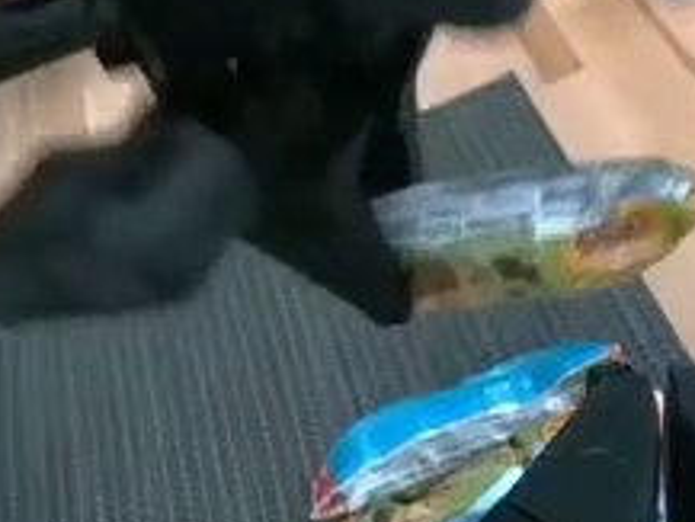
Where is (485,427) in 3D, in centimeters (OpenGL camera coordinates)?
(5.2, -6.2, -38.7)

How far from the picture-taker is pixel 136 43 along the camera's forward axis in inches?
9.80

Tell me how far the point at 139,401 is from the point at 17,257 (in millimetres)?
291

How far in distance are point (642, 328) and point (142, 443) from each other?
0.216 metres

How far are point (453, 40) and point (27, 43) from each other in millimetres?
273

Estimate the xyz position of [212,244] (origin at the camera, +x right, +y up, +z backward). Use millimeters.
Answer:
(-23, 3, -204)

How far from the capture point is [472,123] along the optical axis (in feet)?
1.749

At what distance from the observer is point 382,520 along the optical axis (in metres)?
0.376

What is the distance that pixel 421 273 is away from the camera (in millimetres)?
287

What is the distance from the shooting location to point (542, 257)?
0.269 metres

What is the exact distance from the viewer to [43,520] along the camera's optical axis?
0.461 meters

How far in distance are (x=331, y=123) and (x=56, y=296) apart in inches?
2.84

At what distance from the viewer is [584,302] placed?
1.419ft

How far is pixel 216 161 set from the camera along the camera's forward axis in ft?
0.683

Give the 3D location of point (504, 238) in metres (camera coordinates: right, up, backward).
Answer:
(0.042, 0.006, -0.273)

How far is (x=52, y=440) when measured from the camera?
490 mm

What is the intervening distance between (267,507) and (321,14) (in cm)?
24.1

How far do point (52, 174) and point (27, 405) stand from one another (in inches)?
12.57
